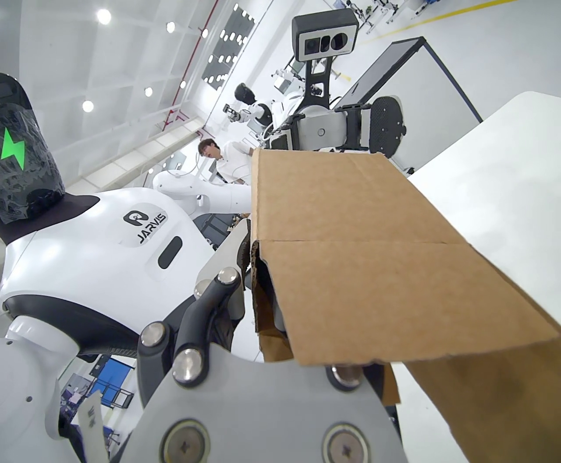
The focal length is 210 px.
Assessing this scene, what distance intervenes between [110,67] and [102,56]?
28.1 cm

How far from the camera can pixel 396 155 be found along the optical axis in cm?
92.4

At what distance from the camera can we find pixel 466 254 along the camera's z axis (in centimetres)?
7.1

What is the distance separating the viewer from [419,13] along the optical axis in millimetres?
3568

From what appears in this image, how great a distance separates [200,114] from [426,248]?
8.20 metres

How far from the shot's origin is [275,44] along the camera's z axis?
5763 mm

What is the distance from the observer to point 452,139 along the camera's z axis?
33.59 inches

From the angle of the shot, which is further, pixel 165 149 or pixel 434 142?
pixel 165 149

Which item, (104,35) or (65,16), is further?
(104,35)

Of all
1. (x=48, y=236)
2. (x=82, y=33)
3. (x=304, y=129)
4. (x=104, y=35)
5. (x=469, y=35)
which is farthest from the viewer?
(x=104, y=35)

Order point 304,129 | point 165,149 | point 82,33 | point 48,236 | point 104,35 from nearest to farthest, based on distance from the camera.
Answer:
point 304,129 < point 48,236 < point 82,33 < point 104,35 < point 165,149

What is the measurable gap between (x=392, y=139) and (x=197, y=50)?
7.92m

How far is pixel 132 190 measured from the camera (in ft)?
1.31

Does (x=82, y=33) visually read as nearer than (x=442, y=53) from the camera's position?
No

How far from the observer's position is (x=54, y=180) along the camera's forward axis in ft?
1.11

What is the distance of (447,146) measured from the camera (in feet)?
2.86

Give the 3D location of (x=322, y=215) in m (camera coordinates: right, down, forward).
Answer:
(0.019, -0.002, 0.085)

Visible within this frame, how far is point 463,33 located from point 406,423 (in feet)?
11.71

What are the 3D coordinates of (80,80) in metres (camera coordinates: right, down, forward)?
(-3.516, -2.551, 3.530)

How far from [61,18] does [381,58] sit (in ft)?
15.19

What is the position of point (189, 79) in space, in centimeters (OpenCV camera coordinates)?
(-265.6, -438.6, 634.6)

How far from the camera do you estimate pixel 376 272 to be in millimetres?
66

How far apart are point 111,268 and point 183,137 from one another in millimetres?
7158
